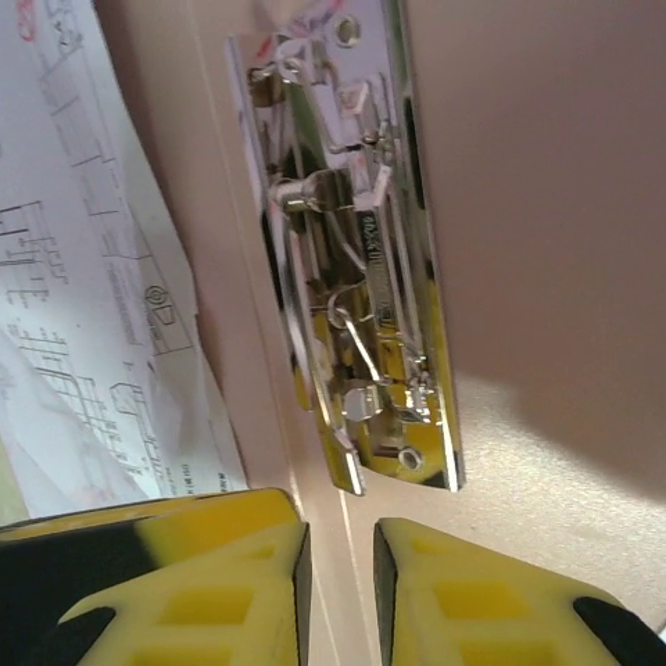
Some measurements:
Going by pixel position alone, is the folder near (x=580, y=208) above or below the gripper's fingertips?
The folder near (x=580, y=208) appears above the gripper's fingertips in the picture.

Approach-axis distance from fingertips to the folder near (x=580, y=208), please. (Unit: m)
Looks like 0.017 m.

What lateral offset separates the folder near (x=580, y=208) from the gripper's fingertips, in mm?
About 38 mm right.

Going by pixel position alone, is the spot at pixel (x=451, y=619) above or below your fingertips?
The spot at pixel (x=451, y=619) appears below the fingertips in the 2D image.

